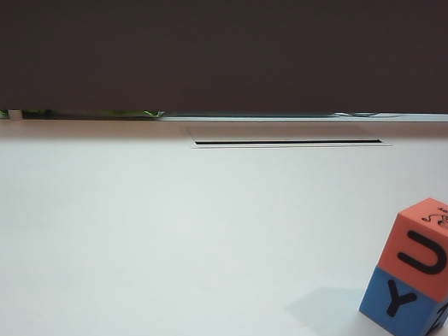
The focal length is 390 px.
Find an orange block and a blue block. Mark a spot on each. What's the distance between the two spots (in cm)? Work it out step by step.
Orange block: at (415, 256), depth ≈ 28.7 cm
Blue block: at (411, 315), depth ≈ 30.0 cm
Difference in the image plane ≈ 4.8 cm
Depth difference = 30.0 - 28.7 = 1.3 cm
Straight-line distance = √(difference in the image plane² + depth difference²) = √(4.8² + 1.3²) = 5.0 cm
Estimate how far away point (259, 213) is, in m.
0.48
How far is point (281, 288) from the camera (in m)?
0.36
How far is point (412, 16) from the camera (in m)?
0.73
